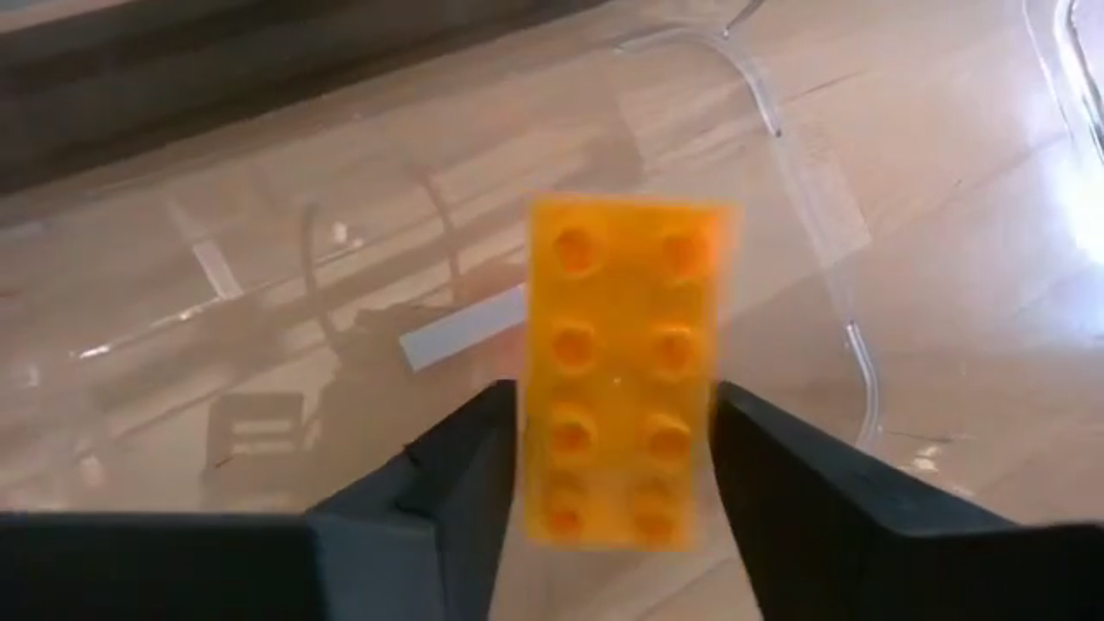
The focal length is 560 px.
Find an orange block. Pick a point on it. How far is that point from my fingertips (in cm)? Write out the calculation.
Where the fingertips would meet: at (608, 413), depth ≈ 11.0 cm
Orange block: at (621, 370), depth ≈ 9.5 cm
Forward = object depth − fingertip depth = 9.5 − 11.0 = -1.5 cm
Right of the fingertips ≈ 0.1 cm
Down from the fingertips ≈ -1.0 cm
Straight-line distance = √(forward² + right² + down²) = √((-1.5)² + 0.1² + (-1.0)²) = 1.8 cm
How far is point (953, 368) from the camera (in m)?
0.182
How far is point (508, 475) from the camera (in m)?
0.094
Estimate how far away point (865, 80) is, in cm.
17.9
